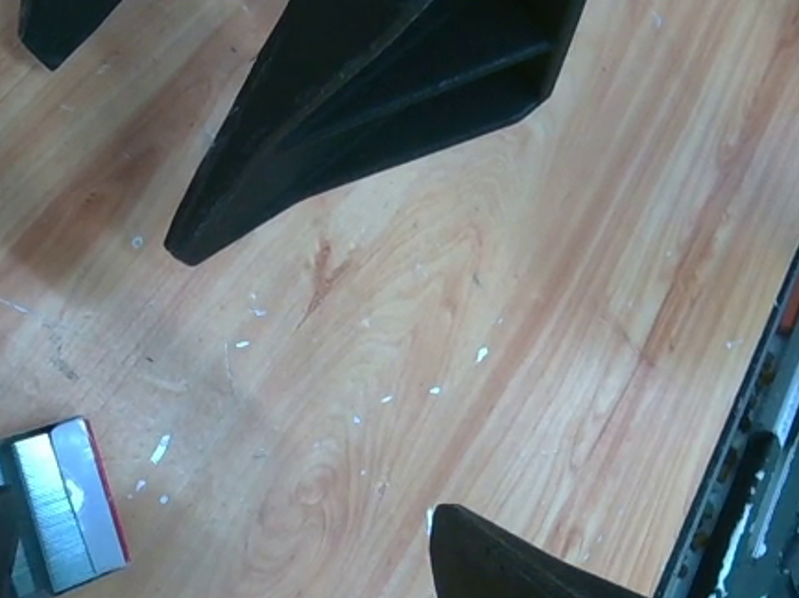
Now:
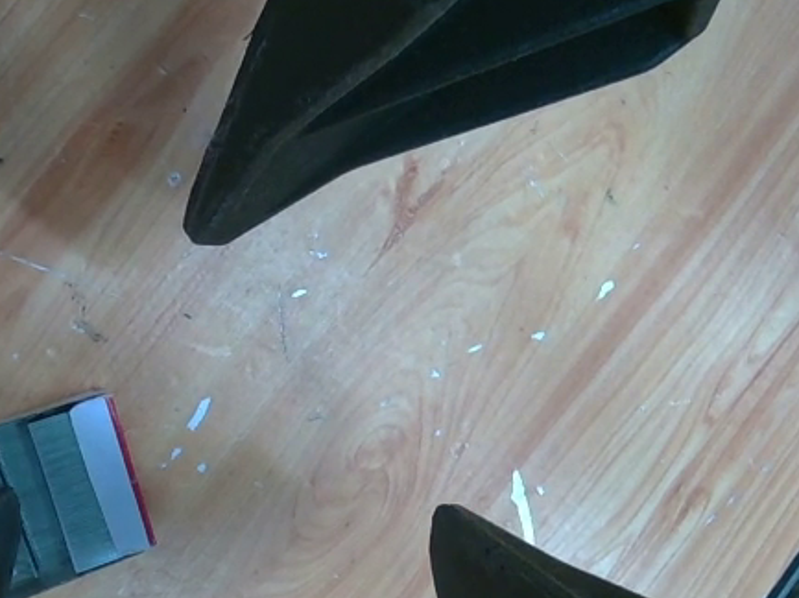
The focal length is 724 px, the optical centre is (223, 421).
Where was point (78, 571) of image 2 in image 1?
[56, 590]
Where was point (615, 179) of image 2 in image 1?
[478, 267]
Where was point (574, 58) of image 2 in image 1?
[467, 127]
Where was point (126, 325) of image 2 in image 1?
[97, 365]
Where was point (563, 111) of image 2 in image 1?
[435, 212]
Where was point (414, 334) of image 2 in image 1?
[337, 385]
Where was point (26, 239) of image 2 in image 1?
[12, 282]
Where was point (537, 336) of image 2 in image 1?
[434, 391]
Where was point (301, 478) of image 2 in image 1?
[251, 512]
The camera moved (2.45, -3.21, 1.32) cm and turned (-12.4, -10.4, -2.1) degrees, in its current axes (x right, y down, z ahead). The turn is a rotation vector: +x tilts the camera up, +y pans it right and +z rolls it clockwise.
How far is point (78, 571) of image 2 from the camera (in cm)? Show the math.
Match in image 1: (56, 590)
Lens distortion: small
Without the rotation = (56, 590) rotated by (12.4, 10.4, 2.1) degrees = (190, 424)
Disparity in y = 424 - 571 = -147 px
Pixels from centre = 424 - 421 = 3 px
Depth = (focal length * move down - pixels from centre * move ahead) / disparity = (724 * (-3.21) - 3 * 1.32) / (-147) = (-2324.04 - 3.96) / (-147) = -2328 / (-147) = 15.8 cm
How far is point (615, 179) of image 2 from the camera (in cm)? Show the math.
Match in image 1: (478, 267)
Lens distortion: small
Without the rotation = (478, 267) rotated by (12.4, 10.4, 2.1) degrees = (675, 83)
Disparity in y = 83 - 179 = -96 px
Pixels from centre = 83 - 421 = -338 px
Depth = (focal length * move down - pixels from centre * move ahead) / disparity = (724 * (-3.21) - (-338) * 1.32) / (-96) = (-2324.04 - (-446.16)) / (-96) = -1877.88 / (-96) = 19.6 cm
